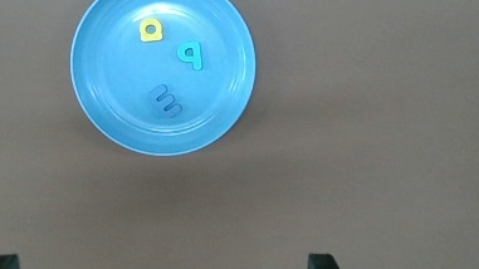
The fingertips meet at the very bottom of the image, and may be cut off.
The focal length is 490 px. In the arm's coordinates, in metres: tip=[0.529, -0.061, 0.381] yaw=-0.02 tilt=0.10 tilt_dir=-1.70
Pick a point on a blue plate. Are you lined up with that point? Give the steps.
Blue plate: at (104, 76)
Where the gripper would land: (190, 71)
Gap right in the image ≈ -0.095 m
Gap up in the image ≈ -0.002 m
Image right, in the arm's axes = (cos(yaw), sin(yaw)) = (cos(-0.02), sin(-0.02)) = (1.000, -0.020)
Image up, in the arm's axes = (-sin(yaw), cos(yaw)) = (0.020, 1.000)
Move = gap right × image right + gap up × image up = -0.095 × (1.000, -0.020) + (-0.002) × (0.020, 1.000) = (-0.095, 0.000) m
Goal = tip + move = (0.529, -0.061) + (-0.095, 0.000) = (0.434, -0.061) m
Length of the move = √((-0.095)² + 0.000²) = 0.095 m
Lined up (within 0.02 m)? 0.095 ≥ 0.02, so no
